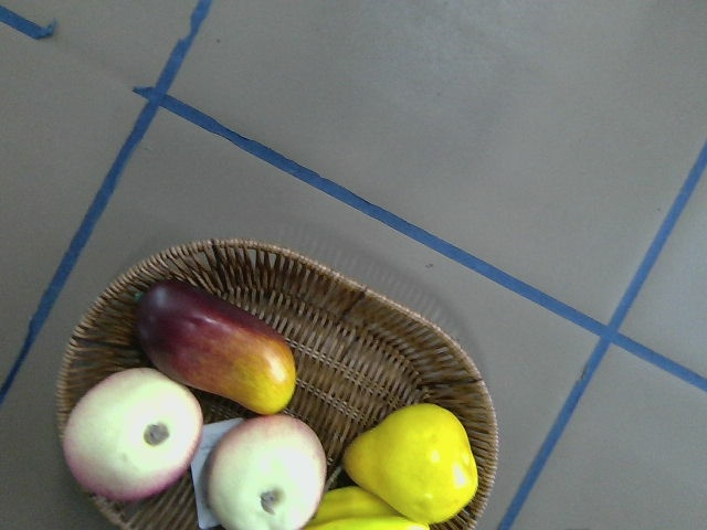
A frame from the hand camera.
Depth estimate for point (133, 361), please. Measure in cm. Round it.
35 centimetres.

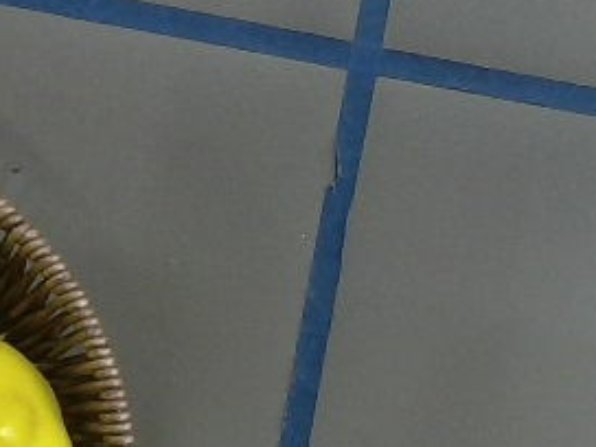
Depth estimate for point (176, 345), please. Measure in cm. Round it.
34 centimetres.

